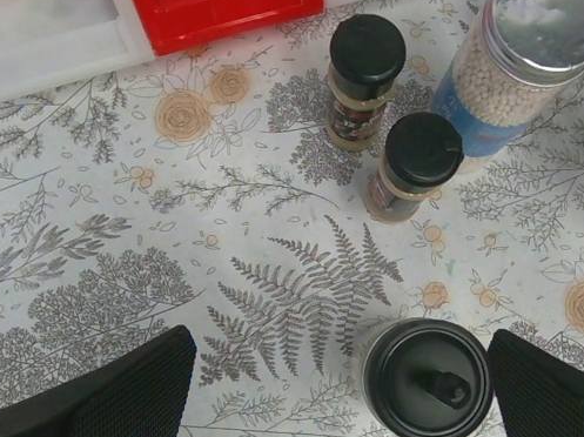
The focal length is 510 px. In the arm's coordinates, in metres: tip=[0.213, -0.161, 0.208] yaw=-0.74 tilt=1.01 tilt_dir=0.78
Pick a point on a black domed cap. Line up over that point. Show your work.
Black domed cap: pixel (367, 42)
Spot straight below the gripper: (324, 338)
Error right in the image ≈ 0.019 m
Error up in the image ≈ 0.154 m
Image right, in the arm's axes = (cos(yaw), sin(yaw)) = (cos(-0.74), sin(-0.74)) = (0.738, -0.674)
Image up, in the arm's axes = (-sin(yaw), cos(yaw)) = (0.674, 0.738)
Move = error right × image right + error up × image up = 0.019 × (0.738, -0.674) + 0.154 × (0.674, 0.738) = (0.118, 0.101) m
New position = tip + move = (0.213, -0.161) + (0.118, 0.101) = (0.331, -0.060) m
Length of the move = √(0.118² + 0.101²) = 0.155 m
Already lined up (within 0.02 m)? 0.155 ≥ 0.02, so no
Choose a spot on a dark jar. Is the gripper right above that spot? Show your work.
Dark jar: pixel (422, 154)
Spot straight below the gripper: (324, 338)
Error right in the image ≈ 0.048 m
Error up in the image ≈ 0.094 m
Image right, in the arm's axes = (cos(yaw), sin(yaw)) = (cos(-0.74), sin(-0.74)) = (0.738, -0.674)
Image up, in the arm's axes = (-sin(yaw), cos(yaw)) = (0.674, 0.738)
Move = error right × image right + error up × image up = 0.048 × (0.738, -0.674) + 0.094 × (0.674, 0.738) = (0.099, 0.037) m
New position = tip + move = (0.213, -0.161) + (0.099, 0.037) = (0.312, -0.124) m
Length of the move = √(0.099² + 0.037²) = 0.106 m
Lined up (within 0.02 m)? 0.106 ≥ 0.02, so no
